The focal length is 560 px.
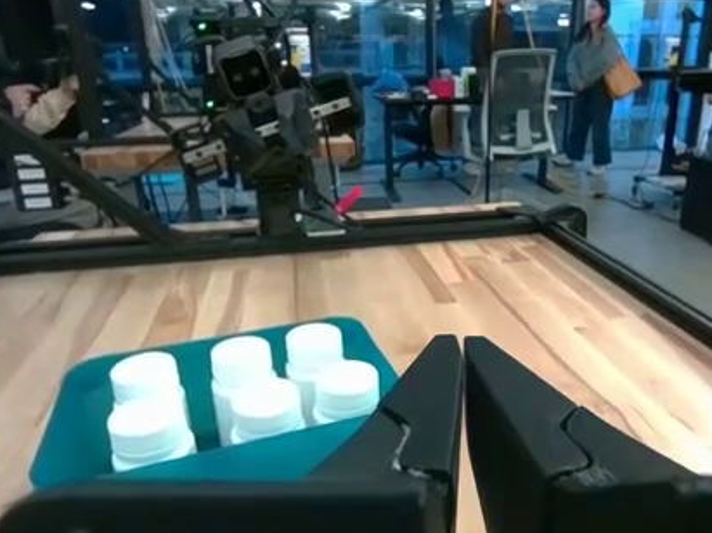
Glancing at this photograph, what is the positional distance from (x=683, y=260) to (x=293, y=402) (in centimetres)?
326.1

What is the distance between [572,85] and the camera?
407.7cm

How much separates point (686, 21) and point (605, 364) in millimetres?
4525

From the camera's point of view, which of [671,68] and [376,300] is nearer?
[376,300]

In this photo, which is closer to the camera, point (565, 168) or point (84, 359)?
point (84, 359)

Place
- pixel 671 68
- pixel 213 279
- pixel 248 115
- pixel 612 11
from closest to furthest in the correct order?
pixel 248 115
pixel 213 279
pixel 671 68
pixel 612 11

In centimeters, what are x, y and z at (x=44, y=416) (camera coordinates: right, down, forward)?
(-22.7, 11.0, 43.8)

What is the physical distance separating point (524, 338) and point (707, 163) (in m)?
3.455

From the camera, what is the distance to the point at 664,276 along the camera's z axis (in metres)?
2.812

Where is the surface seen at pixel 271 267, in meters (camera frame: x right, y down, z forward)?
(-0.102, 0.001, 0.714)

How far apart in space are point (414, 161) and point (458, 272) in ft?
13.310

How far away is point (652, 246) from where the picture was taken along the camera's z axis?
3.217 meters

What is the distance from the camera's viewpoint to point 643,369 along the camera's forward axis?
0.438 metres

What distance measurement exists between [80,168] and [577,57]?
407.0cm

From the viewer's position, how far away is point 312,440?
11.42 inches

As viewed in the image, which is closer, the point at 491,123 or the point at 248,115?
the point at 248,115

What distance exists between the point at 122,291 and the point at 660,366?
562 mm

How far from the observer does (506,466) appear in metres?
0.078

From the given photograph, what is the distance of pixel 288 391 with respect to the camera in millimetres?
309

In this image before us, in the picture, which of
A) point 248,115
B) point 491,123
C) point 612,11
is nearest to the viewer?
point 248,115

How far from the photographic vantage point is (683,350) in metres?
0.460

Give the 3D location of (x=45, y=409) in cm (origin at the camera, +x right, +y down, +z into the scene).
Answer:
(-22.9, 10.7, 44.5)

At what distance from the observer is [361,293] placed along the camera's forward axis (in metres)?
0.622
